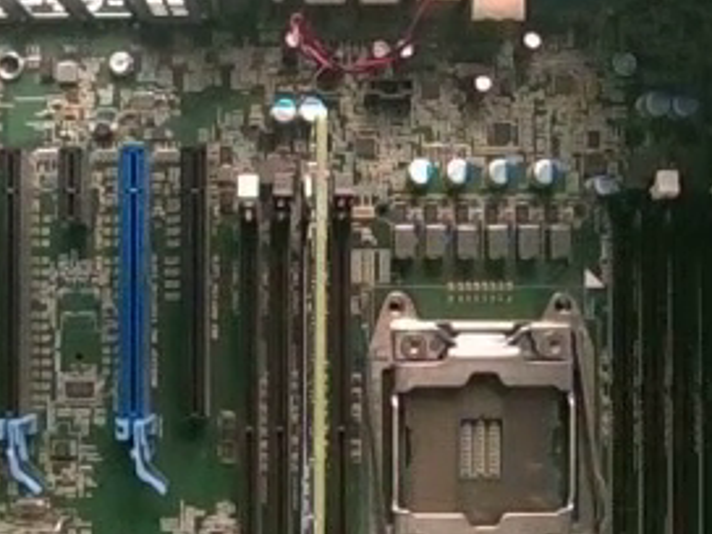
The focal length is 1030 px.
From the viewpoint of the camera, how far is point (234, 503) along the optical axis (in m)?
0.35

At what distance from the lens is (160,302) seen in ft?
1.13

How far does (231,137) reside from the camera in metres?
0.35

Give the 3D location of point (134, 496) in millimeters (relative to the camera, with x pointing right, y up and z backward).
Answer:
(-75, -77, -343)

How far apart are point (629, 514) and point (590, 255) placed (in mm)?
87

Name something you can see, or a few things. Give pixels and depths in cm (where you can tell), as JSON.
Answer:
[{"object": "ram", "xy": [320, 349]}, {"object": "CPU socket", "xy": [482, 441], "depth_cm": 34.9}]

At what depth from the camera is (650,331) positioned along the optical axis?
1.164 feet

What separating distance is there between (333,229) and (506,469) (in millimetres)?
99

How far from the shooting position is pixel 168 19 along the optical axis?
0.34 meters

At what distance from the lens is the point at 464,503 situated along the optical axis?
0.35 meters

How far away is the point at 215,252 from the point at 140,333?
3.7 centimetres

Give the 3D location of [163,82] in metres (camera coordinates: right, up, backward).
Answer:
(-0.066, 0.063, -0.346)

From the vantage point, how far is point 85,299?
1.126 ft

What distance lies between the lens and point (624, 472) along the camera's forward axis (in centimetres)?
35.3

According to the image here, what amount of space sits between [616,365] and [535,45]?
0.360 ft
